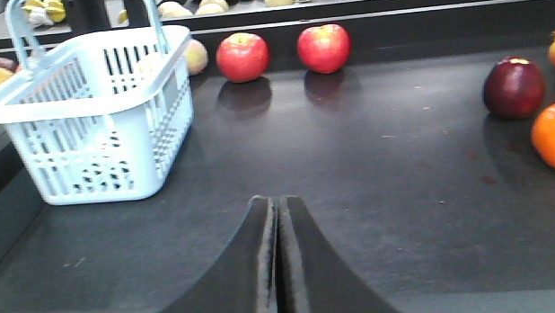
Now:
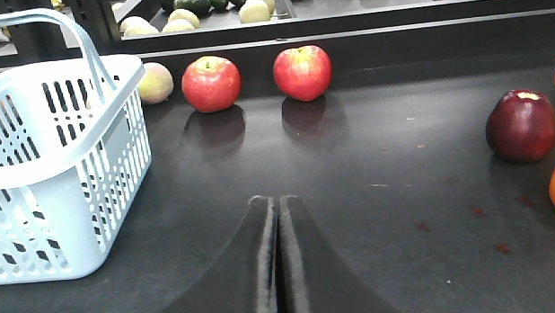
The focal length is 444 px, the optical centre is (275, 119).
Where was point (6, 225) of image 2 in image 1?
[87, 147]
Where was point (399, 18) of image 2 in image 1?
[412, 2]
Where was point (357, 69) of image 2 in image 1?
[373, 48]
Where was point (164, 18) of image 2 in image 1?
[194, 5]
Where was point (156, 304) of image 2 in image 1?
[205, 216]
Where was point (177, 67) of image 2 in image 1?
[211, 44]
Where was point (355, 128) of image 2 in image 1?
[369, 94]
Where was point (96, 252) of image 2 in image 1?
[155, 178]
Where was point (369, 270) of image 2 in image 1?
[377, 194]
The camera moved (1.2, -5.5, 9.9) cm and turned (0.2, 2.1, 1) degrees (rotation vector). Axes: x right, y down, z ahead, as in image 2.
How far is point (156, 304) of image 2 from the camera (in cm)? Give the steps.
Same point in image 1: (205, 216)
Lens distortion: small
With the camera's turn undone = (205, 216) rotated by (-0.2, -2.1, -1) degrees = (190, 220)
Disparity in y = 220 - 304 = -84 px
Pixels from centre = 220 - 119 = 101 px
Depth = (focal length * move down - pixels from centre * move ahead) / disparity = (444 * (-5.5) - 101 * 9.9) / (-84) = (-2442 - 999.9) / (-84) = -3441.9 / (-84) = 41.0 cm
